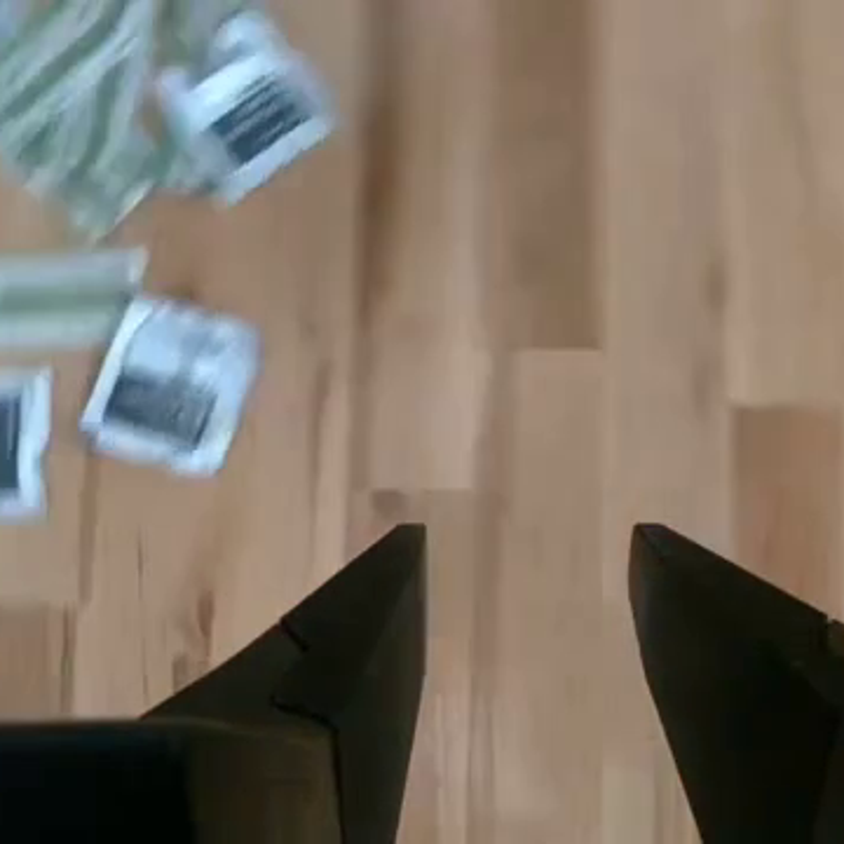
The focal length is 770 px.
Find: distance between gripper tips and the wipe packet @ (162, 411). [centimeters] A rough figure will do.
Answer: 20
